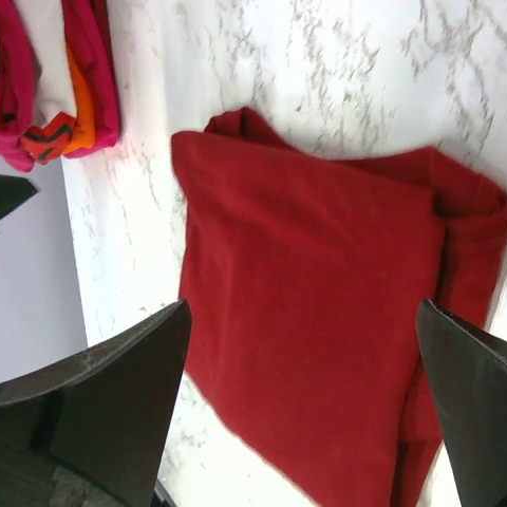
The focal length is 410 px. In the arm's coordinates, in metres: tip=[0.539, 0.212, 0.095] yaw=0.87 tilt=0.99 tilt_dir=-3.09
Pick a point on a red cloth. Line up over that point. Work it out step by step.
Red cloth: pixel (315, 256)
Going straight down, the gripper lands at: (393, 281)
Gap right in the image ≈ -0.047 m
Gap up in the image ≈ 0.005 m
Image right, in the arm's axes = (cos(yaw), sin(yaw)) = (cos(0.87), sin(0.87)) = (0.645, 0.764)
Image up, in the arm's axes = (-sin(yaw), cos(yaw)) = (-0.764, 0.645)
Move = gap right · image right + gap up · image up = -0.047 · (0.645, 0.764) + 0.005 · (-0.764, 0.645) = (-0.034, -0.033) m
Target = tip + move = (0.539, 0.212) + (-0.034, -0.033) = (0.505, 0.179) m
Length of the move = √((-0.034)² + (-0.033)²) = 0.047 m
Already lined up (within 0.02 m)? 0.047 ≥ 0.02, so no
